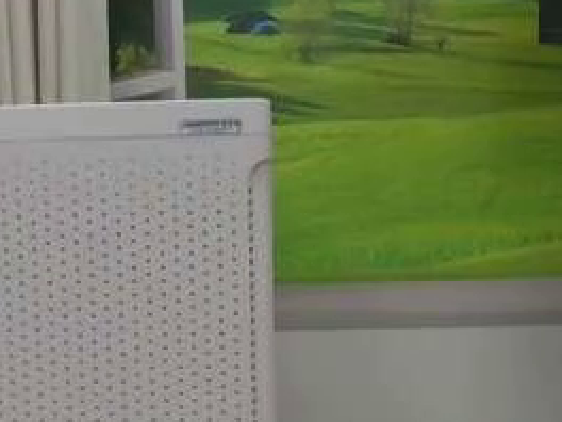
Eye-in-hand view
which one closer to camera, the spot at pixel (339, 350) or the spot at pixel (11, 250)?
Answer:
The spot at pixel (11, 250).
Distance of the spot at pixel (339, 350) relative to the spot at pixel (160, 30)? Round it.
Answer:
Approximately 26 inches.
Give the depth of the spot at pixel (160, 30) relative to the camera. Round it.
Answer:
Approximately 58 inches.
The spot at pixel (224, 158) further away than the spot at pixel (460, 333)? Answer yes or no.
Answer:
No.
